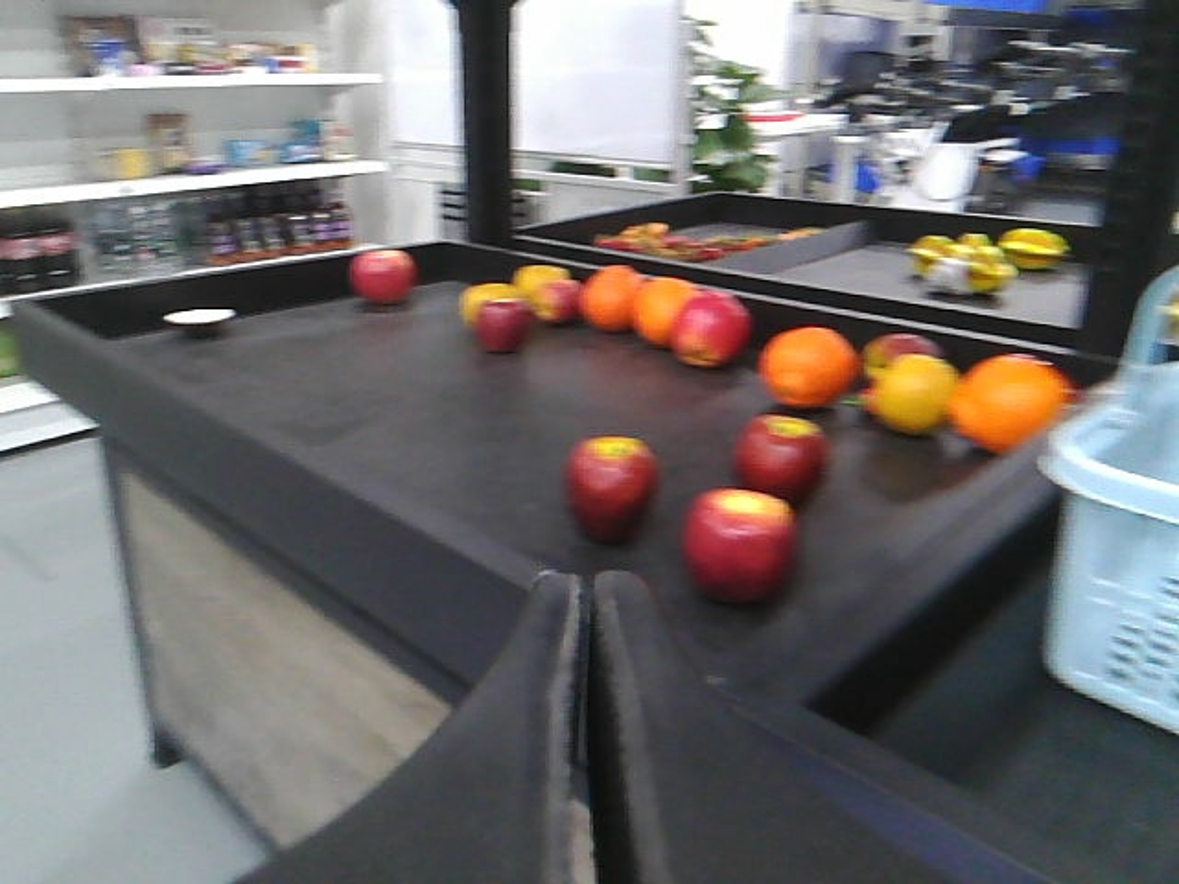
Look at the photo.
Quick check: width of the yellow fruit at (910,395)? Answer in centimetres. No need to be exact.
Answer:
7
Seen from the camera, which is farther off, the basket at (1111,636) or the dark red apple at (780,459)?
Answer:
dark red apple
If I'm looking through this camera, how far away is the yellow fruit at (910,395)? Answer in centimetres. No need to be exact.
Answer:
90
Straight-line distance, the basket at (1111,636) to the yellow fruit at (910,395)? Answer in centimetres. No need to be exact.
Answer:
41
